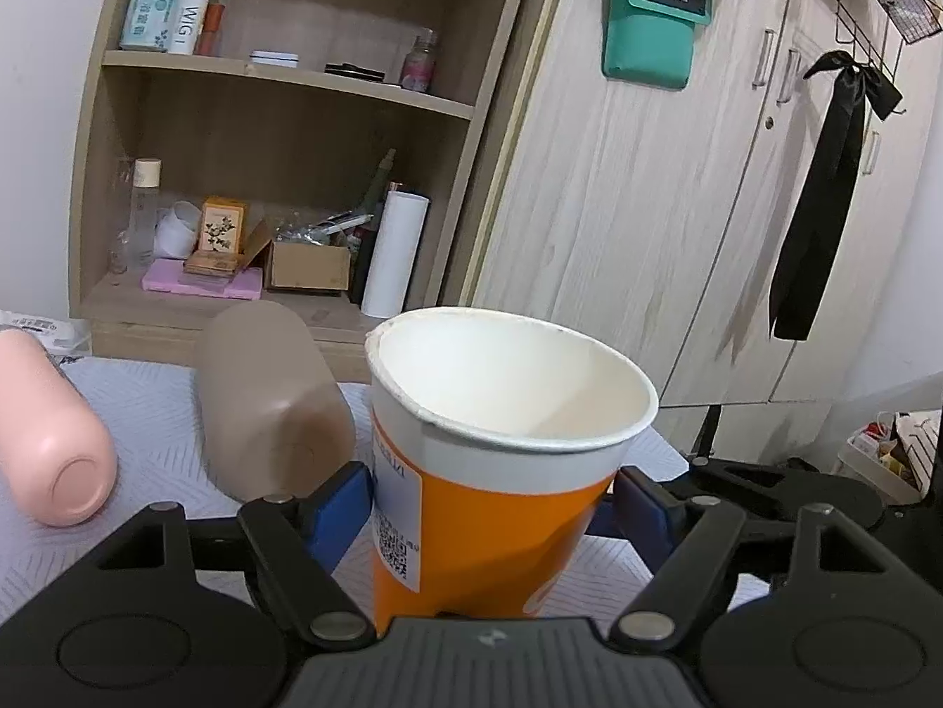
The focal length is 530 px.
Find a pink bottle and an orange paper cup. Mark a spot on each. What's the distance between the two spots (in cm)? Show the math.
Pink bottle: at (54, 452), depth: about 15.8 cm
Orange paper cup: at (484, 496), depth: about 11.1 cm
Offset in the image plane: about 17.8 cm
Depth offset = 15.8 - 11.1 = 4.7 cm
Distance = sqrt(offset in the image plane^2 + depth offset^2) = sqrt(17.8^2 + 4.7^2) = 18.4 cm
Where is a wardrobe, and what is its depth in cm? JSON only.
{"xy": [644, 207], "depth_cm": 66.8}
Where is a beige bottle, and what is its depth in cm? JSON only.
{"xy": [277, 420], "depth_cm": 21.6}
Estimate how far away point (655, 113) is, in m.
0.61
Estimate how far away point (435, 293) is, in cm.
69.5
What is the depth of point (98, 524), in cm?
18.5
